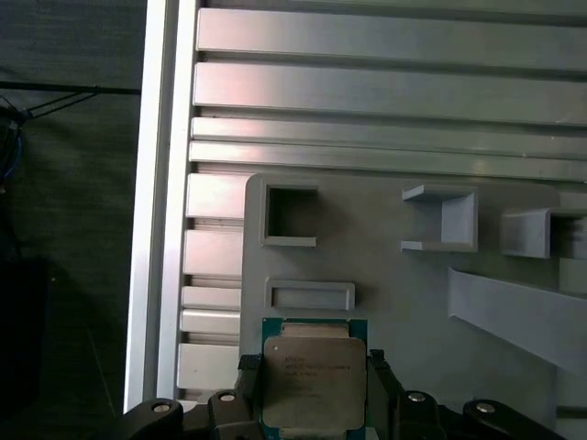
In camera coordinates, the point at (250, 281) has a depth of 24.7 centimeters.
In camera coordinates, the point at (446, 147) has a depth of 25.6 centimeters.
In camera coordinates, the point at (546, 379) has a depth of 24.6 centimeters.
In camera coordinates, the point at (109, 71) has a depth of 113.5 centimeters.
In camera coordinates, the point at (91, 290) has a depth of 110.2 centimeters.
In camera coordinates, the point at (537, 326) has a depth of 16.1 centimeters.
